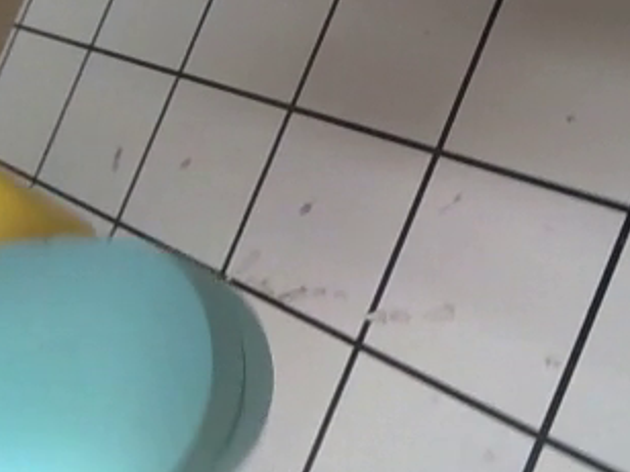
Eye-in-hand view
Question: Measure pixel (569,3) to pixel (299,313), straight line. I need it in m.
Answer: Around 0.199 m.

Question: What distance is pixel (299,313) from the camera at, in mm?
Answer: Around 413 mm.

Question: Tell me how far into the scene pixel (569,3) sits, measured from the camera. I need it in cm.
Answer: Around 36.2 cm.

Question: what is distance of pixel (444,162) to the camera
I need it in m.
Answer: Around 0.382 m.

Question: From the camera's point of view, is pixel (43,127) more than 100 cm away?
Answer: No.

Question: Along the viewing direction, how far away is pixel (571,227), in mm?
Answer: Around 337 mm.

